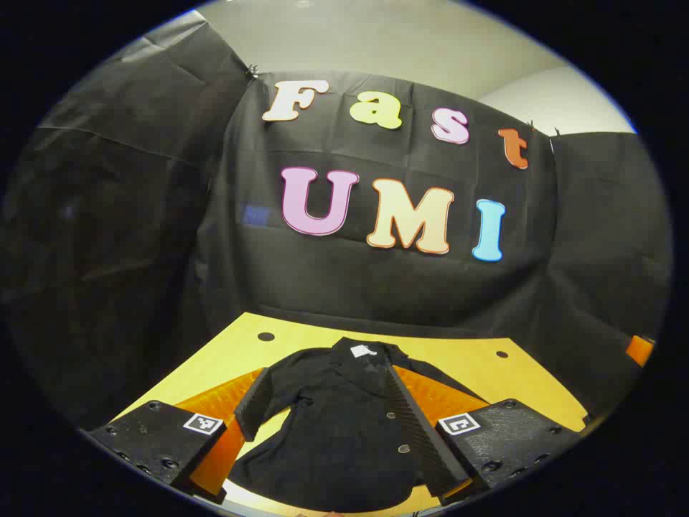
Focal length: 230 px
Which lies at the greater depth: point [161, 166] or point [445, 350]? Point [445, 350].
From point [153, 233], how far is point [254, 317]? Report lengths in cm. 46.5 centimeters.
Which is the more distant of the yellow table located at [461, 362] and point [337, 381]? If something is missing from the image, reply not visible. The yellow table located at [461, 362].
